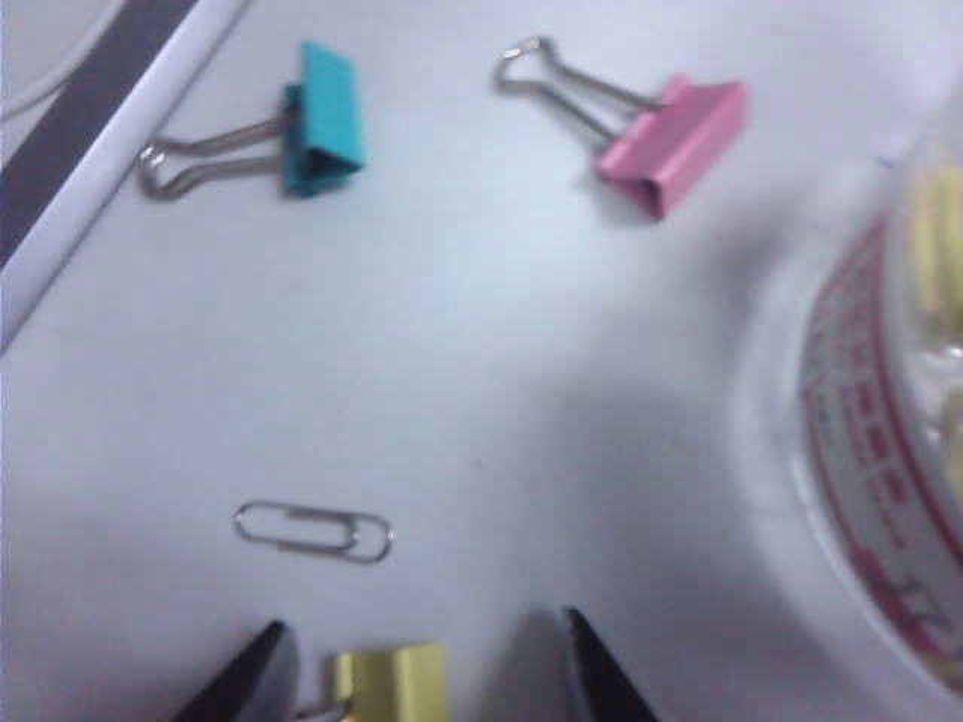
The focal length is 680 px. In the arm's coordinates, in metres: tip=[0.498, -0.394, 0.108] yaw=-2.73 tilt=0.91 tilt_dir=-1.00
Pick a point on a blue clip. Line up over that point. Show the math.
Blue clip: pixel (319, 127)
Where the gripper would land: (454, 637)
Gap right in the picture: about -0.024 m
Gap up in the picture: about 0.089 m
Picture right, in the arm's axes = (cos(yaw), sin(yaw)) = (cos(-2.73), sin(-2.73)) = (-0.916, -0.400)
Picture up, in the arm's axes = (-sin(yaw), cos(yaw)) = (0.400, -0.916)
Move = gap right * picture right + gap up * picture up = -0.024 * (-0.916, -0.400) + 0.089 * (0.400, -0.916) = (0.058, -0.072) m
Target = tip + move = (0.498, -0.394) + (0.058, -0.072) = (0.556, -0.466) m
Distance to move = sqrt(0.058^2 + (-0.072)^2) = 0.092 m
Lined up to begin with (within 0.02 m)? 0.092 >= 0.02, so no
